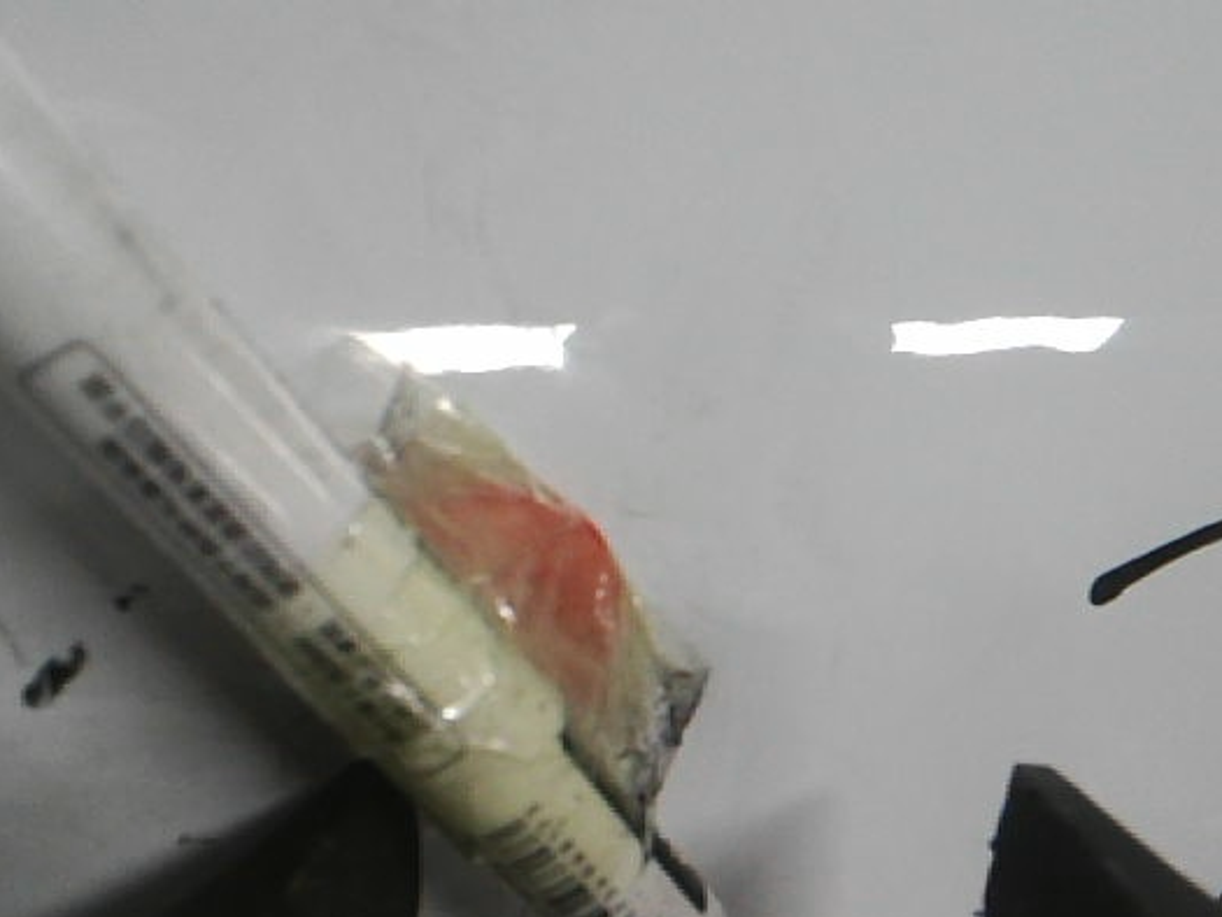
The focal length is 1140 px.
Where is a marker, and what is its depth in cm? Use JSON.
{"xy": [84, 320], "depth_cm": 7.7}
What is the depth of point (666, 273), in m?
0.118
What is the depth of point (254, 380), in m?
0.086
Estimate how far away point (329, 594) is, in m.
0.088
